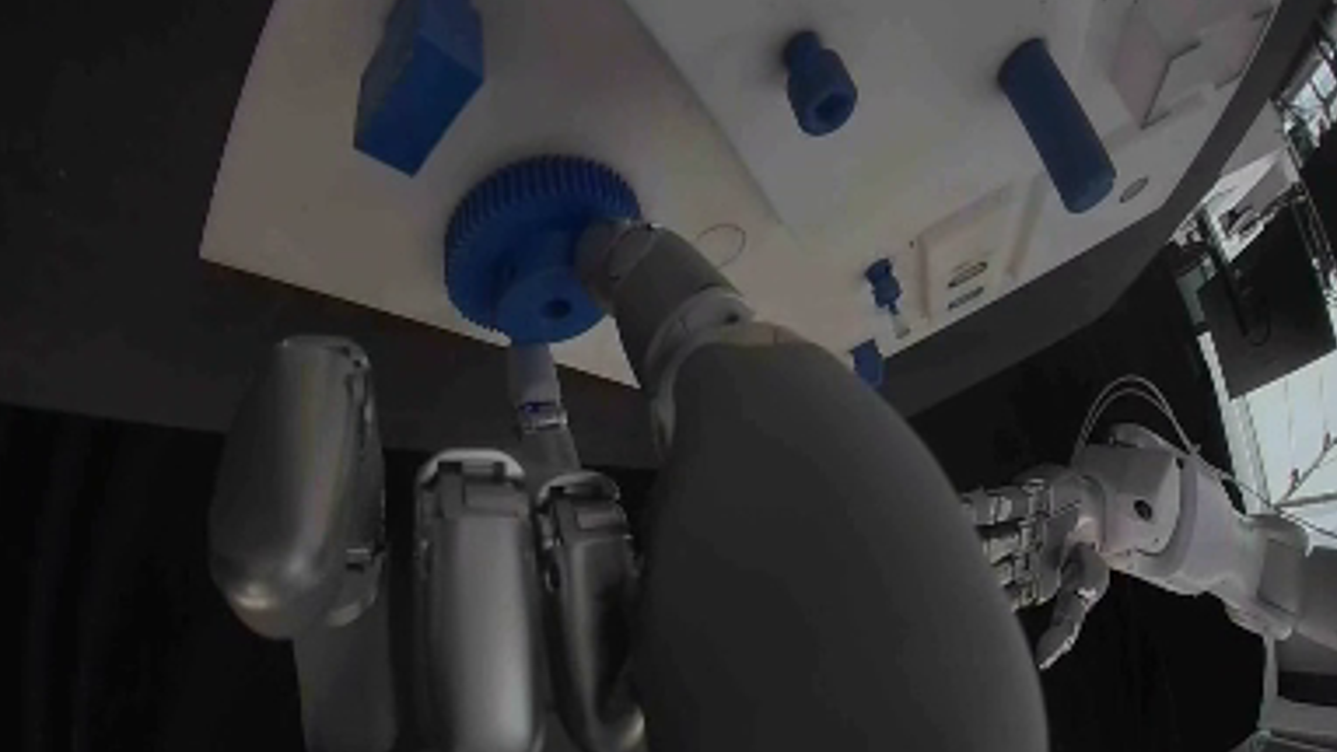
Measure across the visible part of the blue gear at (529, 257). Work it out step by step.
Actual size ≈ 4.7 cm
Edge pixels: (502, 333), (565, 159)
Size in pixels = √((565 − 502)² + (333 − 159)²) = 185 px
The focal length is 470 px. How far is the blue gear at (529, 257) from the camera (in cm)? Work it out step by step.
Depth = focal length × actual size ÷ size in pixels = 470 × 4.7 ÷ 185 = 11.9 cm
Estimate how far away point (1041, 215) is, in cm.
18.6
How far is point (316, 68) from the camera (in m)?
0.071
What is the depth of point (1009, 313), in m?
0.354
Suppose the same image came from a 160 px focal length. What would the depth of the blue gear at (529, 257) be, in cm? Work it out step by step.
Depth = focal length × actual size ÷ size in pixels = 160 × 4.7 ÷ 185 = 4.1 cm
